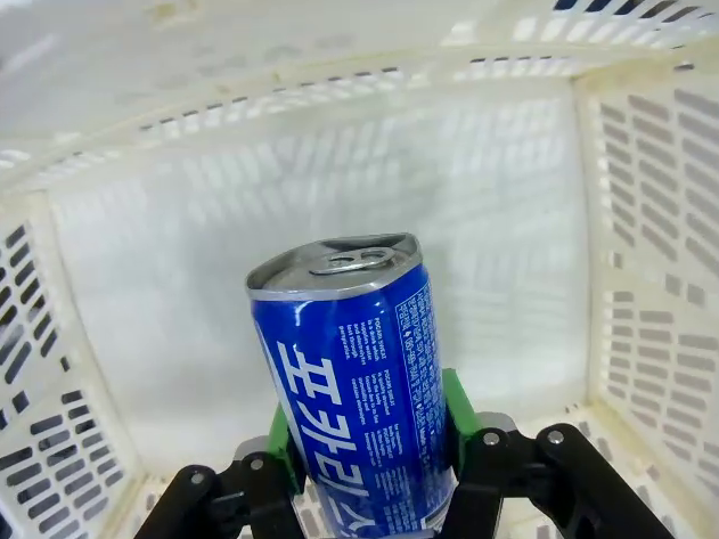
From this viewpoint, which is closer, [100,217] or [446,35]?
[446,35]

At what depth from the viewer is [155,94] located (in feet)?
0.381

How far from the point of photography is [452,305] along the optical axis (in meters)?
0.255

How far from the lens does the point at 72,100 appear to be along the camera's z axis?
0.092 m

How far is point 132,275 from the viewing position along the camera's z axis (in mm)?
241

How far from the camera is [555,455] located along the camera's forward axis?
0.091m

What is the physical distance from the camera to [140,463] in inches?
10.85

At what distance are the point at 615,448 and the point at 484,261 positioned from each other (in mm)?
159

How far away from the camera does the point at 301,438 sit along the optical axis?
0.109 meters

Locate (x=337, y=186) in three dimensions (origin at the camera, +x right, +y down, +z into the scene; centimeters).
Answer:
(-1.2, -4.8, 23.4)

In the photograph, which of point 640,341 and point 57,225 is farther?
point 57,225

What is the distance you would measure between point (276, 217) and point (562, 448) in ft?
0.632

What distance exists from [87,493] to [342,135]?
11.27 inches

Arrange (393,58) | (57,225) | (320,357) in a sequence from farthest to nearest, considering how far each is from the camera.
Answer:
(57,225) → (393,58) → (320,357)

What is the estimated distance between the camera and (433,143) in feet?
0.753

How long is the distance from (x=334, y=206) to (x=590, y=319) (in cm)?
19.4

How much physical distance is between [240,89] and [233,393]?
199 mm

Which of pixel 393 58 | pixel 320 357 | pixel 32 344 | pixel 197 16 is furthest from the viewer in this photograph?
pixel 32 344

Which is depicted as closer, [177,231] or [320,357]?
[320,357]

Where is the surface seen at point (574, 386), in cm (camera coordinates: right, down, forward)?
(16.3, 8.8, 27.4)

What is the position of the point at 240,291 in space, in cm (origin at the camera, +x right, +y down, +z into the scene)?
(-7.3, 1.3, 24.7)

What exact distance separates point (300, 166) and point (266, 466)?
0.170 metres

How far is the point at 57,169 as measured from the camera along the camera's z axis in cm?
18.0
